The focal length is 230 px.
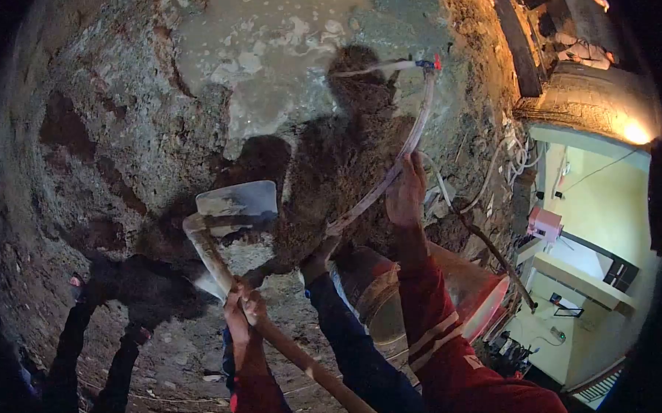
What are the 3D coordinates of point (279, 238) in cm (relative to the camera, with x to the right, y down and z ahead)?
(-15.5, 9.8, 66.7)

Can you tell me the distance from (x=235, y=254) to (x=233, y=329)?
265mm

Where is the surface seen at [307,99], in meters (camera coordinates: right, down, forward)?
(-0.083, -0.398, 0.767)

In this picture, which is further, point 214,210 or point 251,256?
point 251,256

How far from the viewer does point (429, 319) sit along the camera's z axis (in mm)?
309

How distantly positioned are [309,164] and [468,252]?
5.045ft

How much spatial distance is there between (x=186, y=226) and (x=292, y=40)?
73.9 cm

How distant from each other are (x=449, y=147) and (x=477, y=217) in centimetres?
64.5

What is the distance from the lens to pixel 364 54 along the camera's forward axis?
29.25 inches

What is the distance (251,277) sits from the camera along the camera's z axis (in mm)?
755

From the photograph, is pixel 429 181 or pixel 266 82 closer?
pixel 266 82

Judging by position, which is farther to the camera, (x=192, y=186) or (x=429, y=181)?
(x=429, y=181)

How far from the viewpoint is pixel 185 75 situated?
561 millimetres

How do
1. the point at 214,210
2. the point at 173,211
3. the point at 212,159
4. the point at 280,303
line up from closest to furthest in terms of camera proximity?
the point at 214,210 < the point at 173,211 < the point at 212,159 < the point at 280,303

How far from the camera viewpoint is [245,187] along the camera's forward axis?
0.492 m

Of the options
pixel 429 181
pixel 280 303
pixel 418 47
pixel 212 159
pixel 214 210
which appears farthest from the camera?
pixel 429 181

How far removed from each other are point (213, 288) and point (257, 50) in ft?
2.784

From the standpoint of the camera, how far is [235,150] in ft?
2.325

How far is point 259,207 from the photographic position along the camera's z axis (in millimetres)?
553

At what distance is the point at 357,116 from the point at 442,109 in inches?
17.21

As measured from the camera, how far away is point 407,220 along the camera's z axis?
0.383 m

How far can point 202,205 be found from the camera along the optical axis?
454 mm

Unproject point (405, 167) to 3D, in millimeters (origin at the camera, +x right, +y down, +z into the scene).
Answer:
(141, -73, 404)
